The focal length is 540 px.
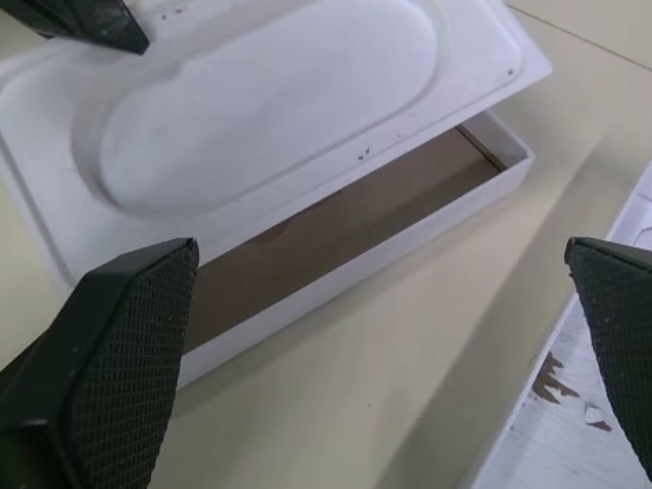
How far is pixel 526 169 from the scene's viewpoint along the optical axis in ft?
0.727

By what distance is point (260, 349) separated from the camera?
18.8cm

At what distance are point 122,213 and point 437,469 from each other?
123 mm

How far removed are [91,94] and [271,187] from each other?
2.54 inches

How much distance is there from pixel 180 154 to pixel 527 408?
5.50 inches

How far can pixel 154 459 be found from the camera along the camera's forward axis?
7.9 centimetres

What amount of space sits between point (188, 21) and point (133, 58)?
0.022 meters

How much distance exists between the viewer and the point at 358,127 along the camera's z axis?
0.571 feet

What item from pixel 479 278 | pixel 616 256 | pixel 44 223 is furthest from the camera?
pixel 479 278

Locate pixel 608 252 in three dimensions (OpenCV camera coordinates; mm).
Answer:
(46, 1, 88)

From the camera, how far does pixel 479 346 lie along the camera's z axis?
191mm

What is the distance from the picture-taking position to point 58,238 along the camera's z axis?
15.5cm

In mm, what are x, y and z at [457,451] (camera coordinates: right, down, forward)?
(42, 65, 173)

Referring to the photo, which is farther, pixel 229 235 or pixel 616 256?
pixel 229 235

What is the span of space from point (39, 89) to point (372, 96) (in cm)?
10.5

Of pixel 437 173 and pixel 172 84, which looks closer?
pixel 172 84

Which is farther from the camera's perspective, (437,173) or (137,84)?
(437,173)

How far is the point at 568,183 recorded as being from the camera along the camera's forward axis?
0.227m

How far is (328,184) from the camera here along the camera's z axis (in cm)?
16.3

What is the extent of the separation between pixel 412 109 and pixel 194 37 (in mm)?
76

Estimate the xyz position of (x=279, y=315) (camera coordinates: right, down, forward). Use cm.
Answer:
(-1.6, 2.4, 18.6)

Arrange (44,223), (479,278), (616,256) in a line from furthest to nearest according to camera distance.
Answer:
(479,278), (44,223), (616,256)

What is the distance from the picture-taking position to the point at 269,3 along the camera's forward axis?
0.181 metres
